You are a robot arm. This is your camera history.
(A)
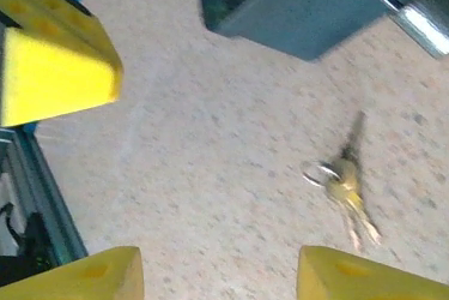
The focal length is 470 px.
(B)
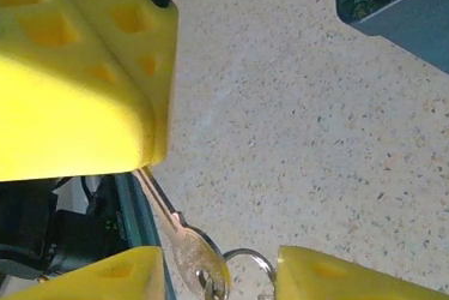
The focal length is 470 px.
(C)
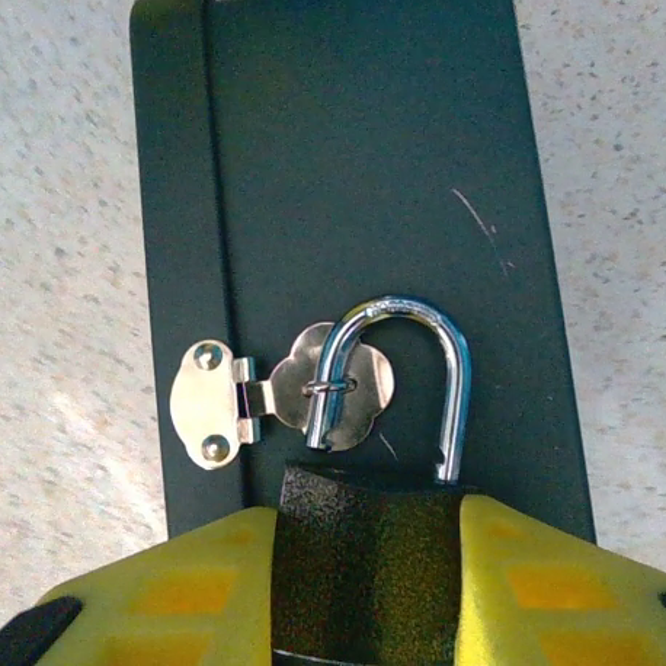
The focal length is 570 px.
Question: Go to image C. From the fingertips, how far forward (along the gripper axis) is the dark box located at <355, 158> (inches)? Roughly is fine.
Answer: Approx. 2 in.

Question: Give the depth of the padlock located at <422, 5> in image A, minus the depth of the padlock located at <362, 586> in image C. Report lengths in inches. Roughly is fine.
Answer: 4 in.

